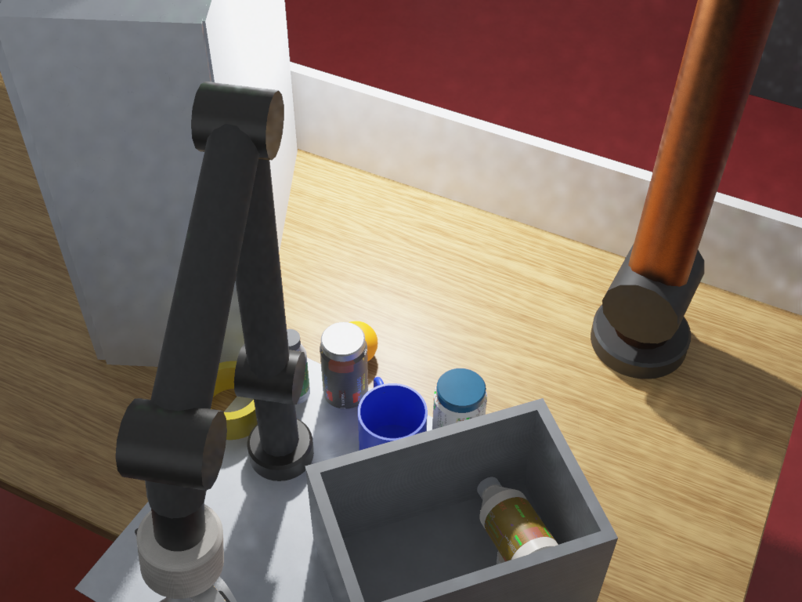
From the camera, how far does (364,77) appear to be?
10.005 feet

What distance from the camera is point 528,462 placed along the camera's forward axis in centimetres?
134.6

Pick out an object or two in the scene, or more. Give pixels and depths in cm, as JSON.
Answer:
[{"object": "bottle", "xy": [511, 521], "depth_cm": 124.1}]

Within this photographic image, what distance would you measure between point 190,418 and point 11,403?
0.733 m

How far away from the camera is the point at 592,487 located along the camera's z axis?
1.388 m

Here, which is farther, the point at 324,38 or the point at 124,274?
the point at 324,38

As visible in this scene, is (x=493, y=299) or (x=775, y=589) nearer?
(x=493, y=299)

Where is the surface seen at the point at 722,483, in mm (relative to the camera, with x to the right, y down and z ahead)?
(429, 243, 1394)

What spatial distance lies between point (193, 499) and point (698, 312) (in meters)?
0.955

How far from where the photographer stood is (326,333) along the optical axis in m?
1.399

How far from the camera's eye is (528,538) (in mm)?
1216

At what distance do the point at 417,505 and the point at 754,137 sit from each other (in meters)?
1.954

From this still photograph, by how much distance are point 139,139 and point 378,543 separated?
576 mm

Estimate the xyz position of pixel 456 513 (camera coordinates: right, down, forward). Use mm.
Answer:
(73, 275, 1356)

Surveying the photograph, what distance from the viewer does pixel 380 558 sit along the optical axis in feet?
4.305

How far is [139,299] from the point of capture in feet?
4.614

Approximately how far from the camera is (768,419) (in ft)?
4.799

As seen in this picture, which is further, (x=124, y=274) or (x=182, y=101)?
(x=124, y=274)
